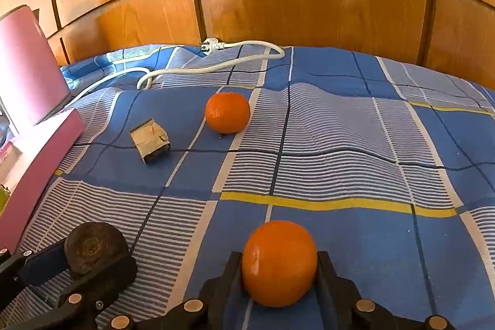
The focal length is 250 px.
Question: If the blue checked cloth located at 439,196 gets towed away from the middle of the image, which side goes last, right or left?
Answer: left

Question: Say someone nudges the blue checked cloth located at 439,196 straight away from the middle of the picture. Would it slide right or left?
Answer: right

